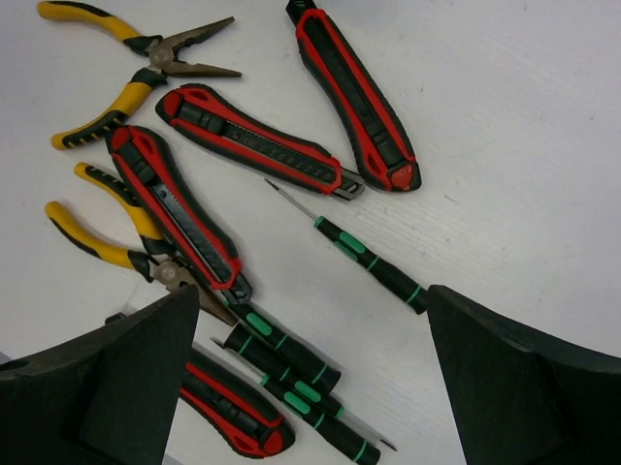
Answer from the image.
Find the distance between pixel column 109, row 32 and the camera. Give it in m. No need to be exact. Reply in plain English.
Along the camera's viewing axis, pixel column 109, row 32 is 0.29 meters out.

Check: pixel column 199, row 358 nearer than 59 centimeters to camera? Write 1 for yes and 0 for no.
1

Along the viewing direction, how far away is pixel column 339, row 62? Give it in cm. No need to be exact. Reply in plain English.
Looking through the camera, pixel column 339, row 62 is about 26 centimeters away.

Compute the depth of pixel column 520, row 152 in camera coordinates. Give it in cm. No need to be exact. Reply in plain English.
Looking through the camera, pixel column 520, row 152 is about 27 centimeters away.

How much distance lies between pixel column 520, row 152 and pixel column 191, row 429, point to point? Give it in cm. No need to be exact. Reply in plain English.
Going straight from pixel column 520, row 152 to pixel column 191, row 429 covers 31 centimeters.

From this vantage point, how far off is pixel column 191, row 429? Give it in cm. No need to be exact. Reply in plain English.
Looking through the camera, pixel column 191, row 429 is about 28 centimeters away.

